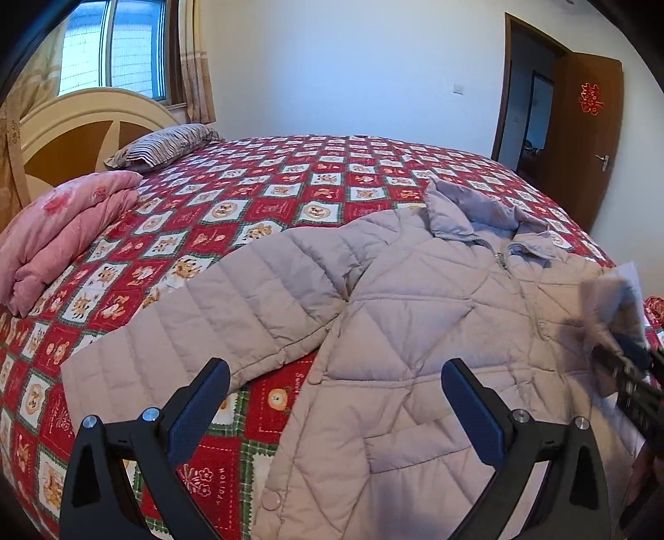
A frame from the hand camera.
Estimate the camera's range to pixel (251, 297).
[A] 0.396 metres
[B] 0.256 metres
[B]
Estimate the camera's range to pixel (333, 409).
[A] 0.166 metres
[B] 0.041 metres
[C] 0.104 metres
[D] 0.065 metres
[A]
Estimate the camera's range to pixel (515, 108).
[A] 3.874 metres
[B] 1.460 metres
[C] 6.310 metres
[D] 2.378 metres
[D]
